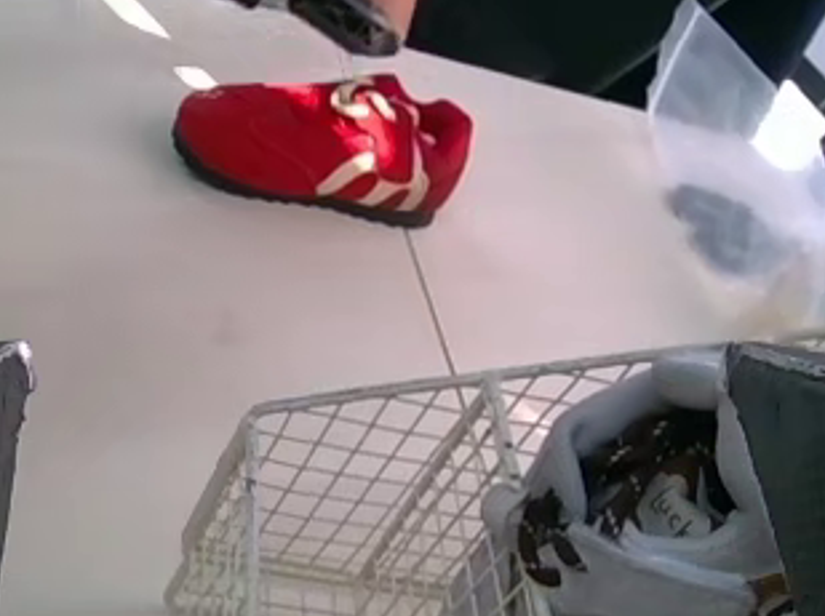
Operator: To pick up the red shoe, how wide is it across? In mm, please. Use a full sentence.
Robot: In reality, the red shoe is 66 mm wide.
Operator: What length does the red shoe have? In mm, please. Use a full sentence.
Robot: In the real world, the longest dimension of the red shoe is about 158 mm.
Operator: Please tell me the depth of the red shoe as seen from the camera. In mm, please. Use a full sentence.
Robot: Measured from the camera, the red shoe is 558 mm away.
